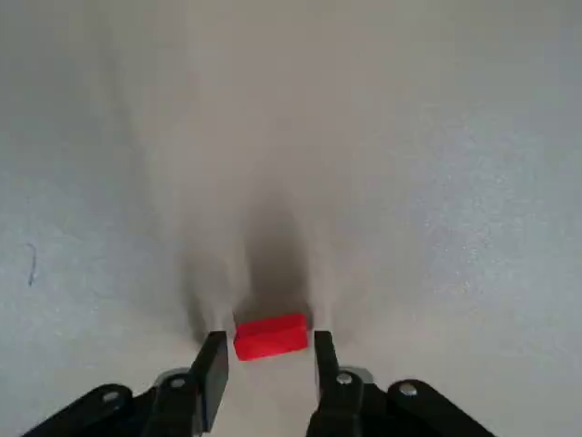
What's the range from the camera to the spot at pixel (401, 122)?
145mm
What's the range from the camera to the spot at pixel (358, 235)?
157mm
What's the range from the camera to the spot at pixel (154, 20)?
137mm
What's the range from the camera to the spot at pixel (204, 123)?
146mm
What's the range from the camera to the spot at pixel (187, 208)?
154mm
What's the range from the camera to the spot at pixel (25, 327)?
168mm
